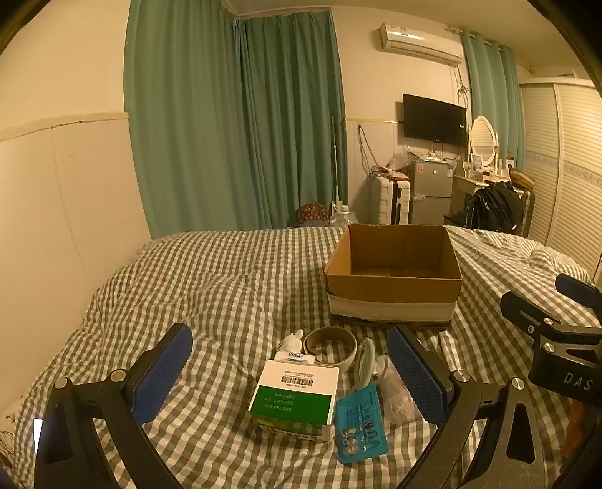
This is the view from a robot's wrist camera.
what is distance of the tape roll at (330, 346) to the camera
[meters] Tell me briefly. The depth of the tape roll at (330, 346) is 0.38 m.
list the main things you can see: An open cardboard box, a white and green carton, a roll of tape, a blue packet, a bed, green curtains, a TV, an air conditioner and a mini fridge.
distance from camera to the point at (389, 201), in meters? Use a full sentence. The point at (389, 201) has a depth from the camera of 1.86 m.
Which one is less deep in the scene, the small fridge at (431, 191) or the open cardboard box at (395, 289)? Use a full sentence. Measured from the camera, the closer of the small fridge at (431, 191) and the open cardboard box at (395, 289) is the open cardboard box.
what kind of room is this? It looks like a bedroom, with a big bed in front of the camera.
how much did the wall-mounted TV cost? Can't tell the TV's price from a photo.
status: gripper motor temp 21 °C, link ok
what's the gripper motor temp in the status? 21 °C
